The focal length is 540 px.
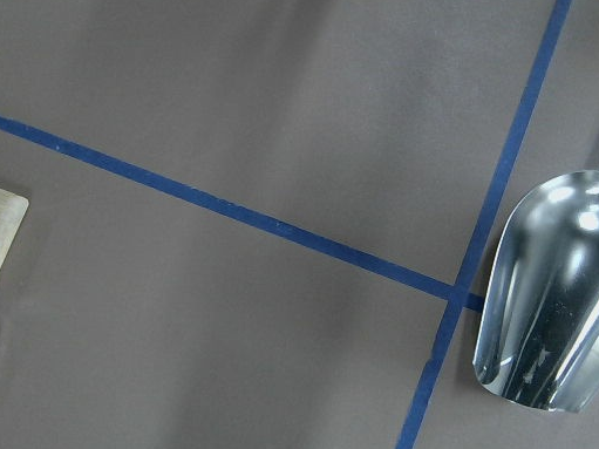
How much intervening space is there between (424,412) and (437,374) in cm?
2.4

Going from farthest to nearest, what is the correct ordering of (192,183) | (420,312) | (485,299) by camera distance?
(192,183)
(420,312)
(485,299)

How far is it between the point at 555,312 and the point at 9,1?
1.384 ft

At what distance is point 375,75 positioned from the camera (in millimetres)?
365

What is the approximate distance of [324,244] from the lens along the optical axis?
35.3 cm

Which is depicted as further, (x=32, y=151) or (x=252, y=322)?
(x=32, y=151)

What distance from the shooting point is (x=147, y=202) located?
36.5cm

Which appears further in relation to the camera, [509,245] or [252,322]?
[252,322]

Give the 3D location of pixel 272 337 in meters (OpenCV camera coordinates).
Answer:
(-0.017, 0.072, 0.347)

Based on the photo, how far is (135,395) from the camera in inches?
13.71

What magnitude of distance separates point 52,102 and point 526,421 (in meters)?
0.376

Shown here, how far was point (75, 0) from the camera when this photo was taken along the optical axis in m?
0.389

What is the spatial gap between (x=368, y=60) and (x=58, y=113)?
0.216 meters

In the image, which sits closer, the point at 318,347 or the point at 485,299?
the point at 485,299

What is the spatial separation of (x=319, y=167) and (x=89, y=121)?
0.161 m

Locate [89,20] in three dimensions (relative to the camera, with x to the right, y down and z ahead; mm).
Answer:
(-148, -144, 386)

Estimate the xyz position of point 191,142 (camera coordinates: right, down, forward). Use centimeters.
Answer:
(-7.3, -5.5, 36.9)

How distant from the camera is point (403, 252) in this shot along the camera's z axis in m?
0.348

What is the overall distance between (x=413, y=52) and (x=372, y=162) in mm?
81

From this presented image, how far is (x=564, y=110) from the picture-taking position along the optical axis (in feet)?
1.157

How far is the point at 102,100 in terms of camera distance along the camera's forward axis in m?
0.378

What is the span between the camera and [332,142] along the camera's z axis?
0.361 metres

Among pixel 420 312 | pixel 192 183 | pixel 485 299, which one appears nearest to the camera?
pixel 485 299
